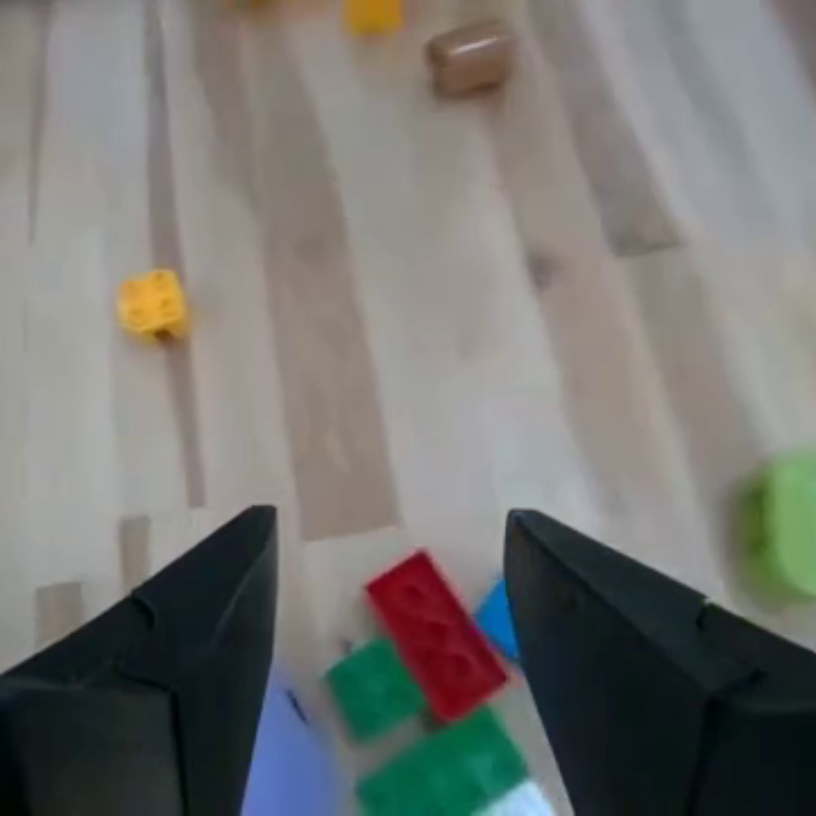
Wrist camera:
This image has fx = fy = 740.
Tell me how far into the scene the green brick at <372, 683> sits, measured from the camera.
The green brick at <372, 683> sits about 30.1 centimeters away.
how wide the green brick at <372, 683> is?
roughly 3.1 centimeters
